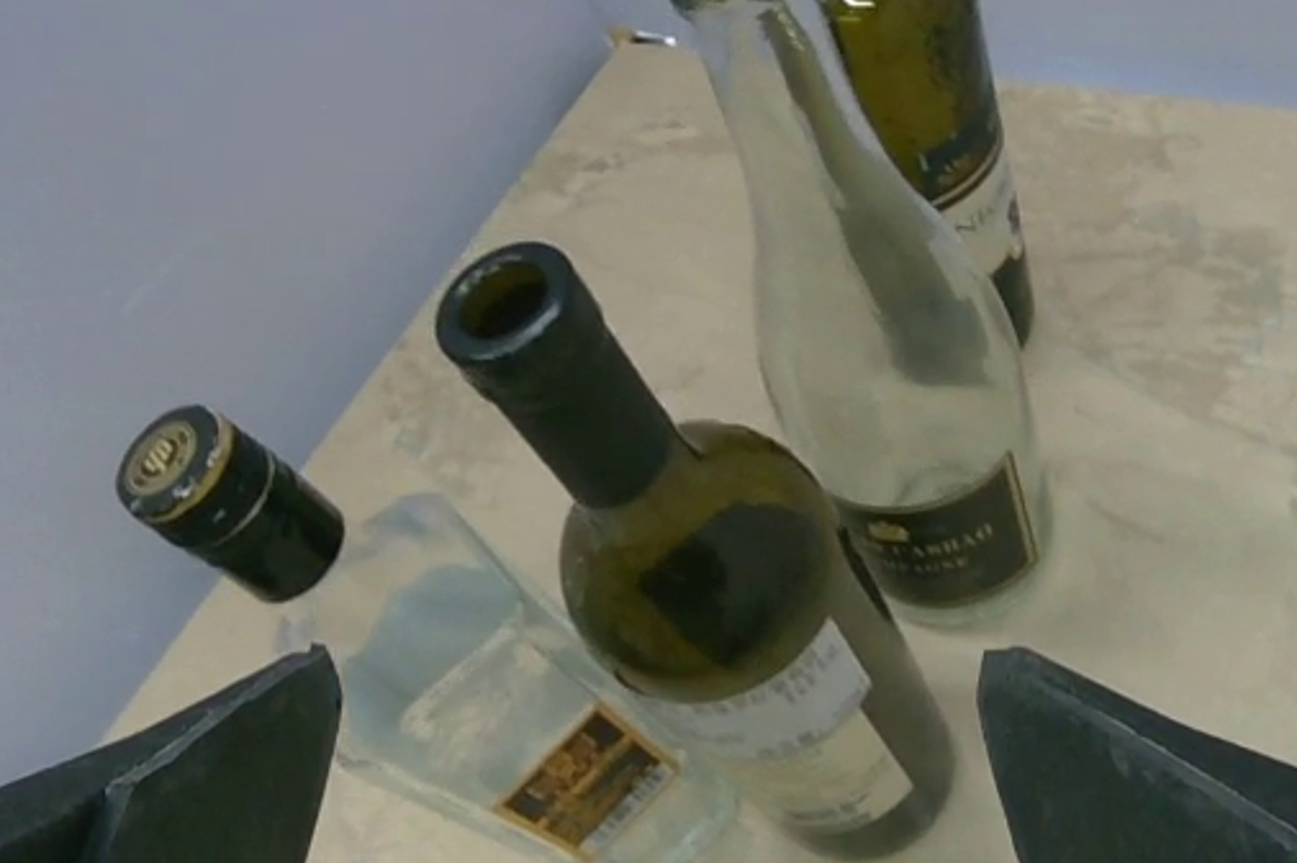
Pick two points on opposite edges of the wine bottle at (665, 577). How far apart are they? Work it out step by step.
True size ~ 6.9 cm
Edges: (594, 649), (789, 455)
Apparent size = sqrt((789 - 594)**2 + (649 - 455)**2) = 275 px
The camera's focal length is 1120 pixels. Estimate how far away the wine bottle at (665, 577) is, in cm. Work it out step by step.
Distance = focal length * true size / apparent size = 1120 * 6.9 / 275 = 28.1 cm
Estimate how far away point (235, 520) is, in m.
0.24
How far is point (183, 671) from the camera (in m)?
0.59
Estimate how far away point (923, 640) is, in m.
0.45
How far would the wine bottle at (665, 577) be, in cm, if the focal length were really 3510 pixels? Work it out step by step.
Distance = focal length * true size / apparent size = 3510 * 6.9 / 275 = 88.1 cm
